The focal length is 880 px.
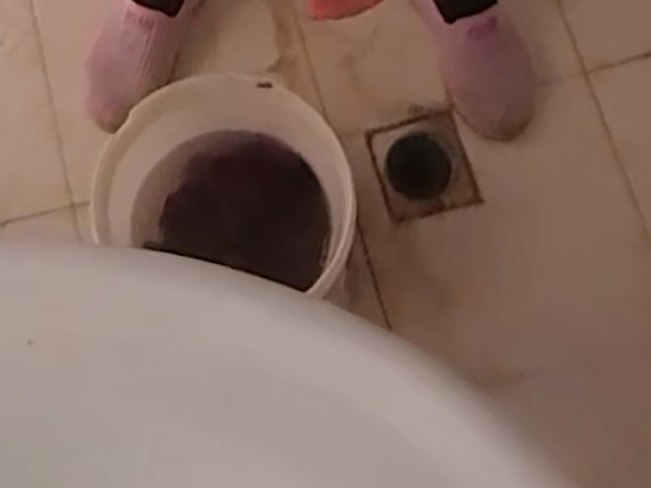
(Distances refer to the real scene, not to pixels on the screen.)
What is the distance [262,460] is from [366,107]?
2.800 feet

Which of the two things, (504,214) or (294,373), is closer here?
(294,373)

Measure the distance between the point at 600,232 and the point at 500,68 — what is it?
0.732ft

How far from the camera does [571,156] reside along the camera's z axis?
1.006 metres

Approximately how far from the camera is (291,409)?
0.174 m

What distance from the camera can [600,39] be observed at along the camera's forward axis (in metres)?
1.070

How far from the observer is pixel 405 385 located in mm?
168

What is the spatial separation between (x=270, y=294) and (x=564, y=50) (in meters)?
0.921

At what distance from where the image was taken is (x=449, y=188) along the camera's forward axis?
991 millimetres

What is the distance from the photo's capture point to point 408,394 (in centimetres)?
16.8

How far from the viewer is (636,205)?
3.297 ft

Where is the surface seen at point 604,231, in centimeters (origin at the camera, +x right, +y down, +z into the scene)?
(31.5, -1.5, 101.3)

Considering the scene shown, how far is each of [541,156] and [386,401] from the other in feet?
2.867

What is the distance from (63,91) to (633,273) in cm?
68.2

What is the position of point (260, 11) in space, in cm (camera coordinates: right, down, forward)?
(-7.7, -27.7, 102.8)

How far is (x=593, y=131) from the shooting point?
1011 mm

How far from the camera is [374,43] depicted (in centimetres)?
102.5

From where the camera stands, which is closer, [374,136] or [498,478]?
[498,478]

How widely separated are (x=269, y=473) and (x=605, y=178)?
0.907m

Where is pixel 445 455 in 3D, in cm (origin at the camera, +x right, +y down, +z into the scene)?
(2.2, 3.9, 16.8)
